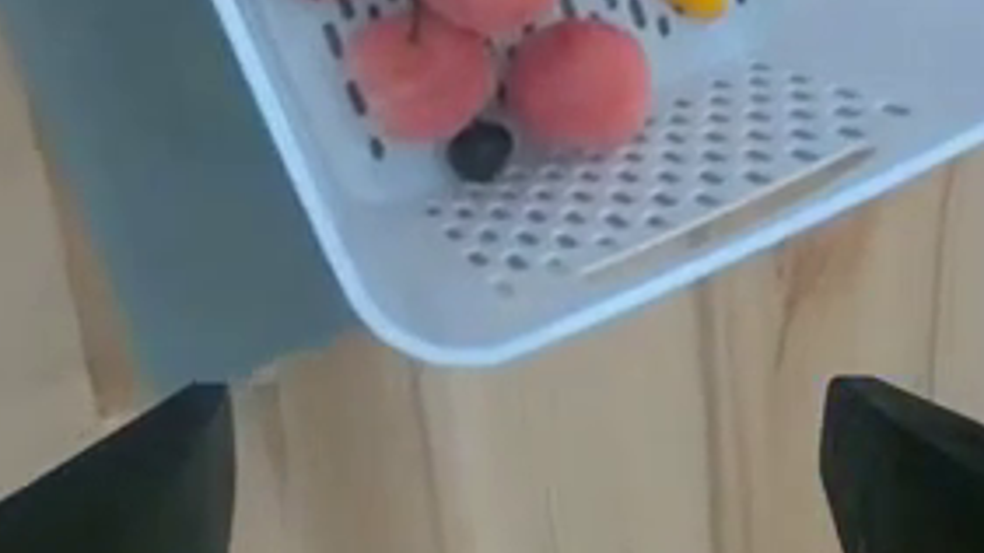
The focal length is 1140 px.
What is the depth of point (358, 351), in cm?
28.5
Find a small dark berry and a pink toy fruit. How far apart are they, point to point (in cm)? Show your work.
Small dark berry: at (477, 152), depth ≈ 26.5 cm
Pink toy fruit: at (579, 78), depth ≈ 25.0 cm
Difference in the image plane ≈ 2.6 cm
Depth difference = 26.5 - 25.0 = 1.5 cm
Straight-line distance = √(difference in the image plane² + depth difference²) = √(2.6² + 1.5²) = 3.0 cm
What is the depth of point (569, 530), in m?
0.309
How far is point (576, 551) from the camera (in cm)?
31.1
